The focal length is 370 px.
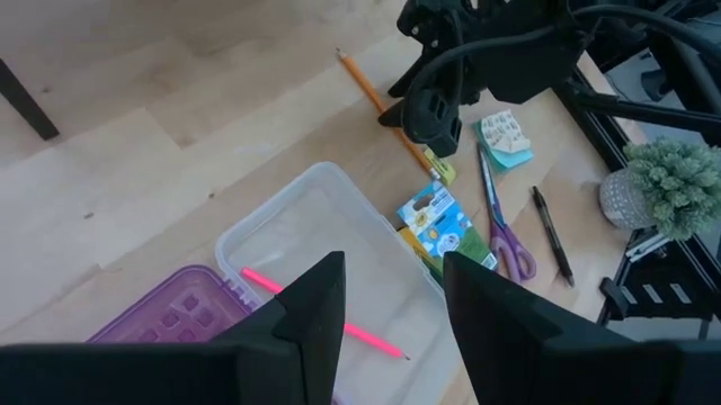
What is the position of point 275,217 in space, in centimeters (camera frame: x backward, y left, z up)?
(-31.9, 7.7, -1.0)

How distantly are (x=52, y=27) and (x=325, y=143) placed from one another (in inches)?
9.18

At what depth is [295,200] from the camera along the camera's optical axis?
331 millimetres

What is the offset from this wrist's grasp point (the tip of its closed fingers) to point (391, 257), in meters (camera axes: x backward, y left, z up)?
(-0.237, -0.017, -0.029)

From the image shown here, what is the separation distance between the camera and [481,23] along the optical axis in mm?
300

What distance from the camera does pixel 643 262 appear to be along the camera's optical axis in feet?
2.180

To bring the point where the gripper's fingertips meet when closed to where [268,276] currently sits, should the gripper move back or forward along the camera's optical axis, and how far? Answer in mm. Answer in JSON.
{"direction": "forward", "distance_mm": 193}

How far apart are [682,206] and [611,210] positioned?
0.085 metres

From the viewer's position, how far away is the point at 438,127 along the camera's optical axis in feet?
1.050

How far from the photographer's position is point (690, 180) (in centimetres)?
47.1

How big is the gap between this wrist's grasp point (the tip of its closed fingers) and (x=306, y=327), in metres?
0.050

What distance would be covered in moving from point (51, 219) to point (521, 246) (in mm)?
455

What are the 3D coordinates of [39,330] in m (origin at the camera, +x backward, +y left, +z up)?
(-0.230, 0.206, -0.079)

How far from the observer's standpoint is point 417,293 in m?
0.365

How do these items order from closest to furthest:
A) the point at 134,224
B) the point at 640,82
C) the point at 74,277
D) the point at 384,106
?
the point at 74,277 → the point at 134,224 → the point at 384,106 → the point at 640,82

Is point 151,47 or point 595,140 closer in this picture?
point 151,47

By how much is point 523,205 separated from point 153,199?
0.424 metres

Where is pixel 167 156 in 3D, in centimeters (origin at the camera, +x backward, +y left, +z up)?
(-29.4, 15.9, 4.0)

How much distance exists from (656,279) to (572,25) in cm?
63.3

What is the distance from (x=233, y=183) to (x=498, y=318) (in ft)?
0.924

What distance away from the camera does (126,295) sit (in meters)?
0.257

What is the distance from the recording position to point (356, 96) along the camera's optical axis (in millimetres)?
402

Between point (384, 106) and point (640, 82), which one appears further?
point (640, 82)

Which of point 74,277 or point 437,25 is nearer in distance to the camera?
point 74,277

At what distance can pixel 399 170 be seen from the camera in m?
0.402

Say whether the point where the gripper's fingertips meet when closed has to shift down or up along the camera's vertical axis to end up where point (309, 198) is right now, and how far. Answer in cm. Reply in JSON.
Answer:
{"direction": "up", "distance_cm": 2.6}

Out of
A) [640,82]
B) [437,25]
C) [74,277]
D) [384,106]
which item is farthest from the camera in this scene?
[640,82]
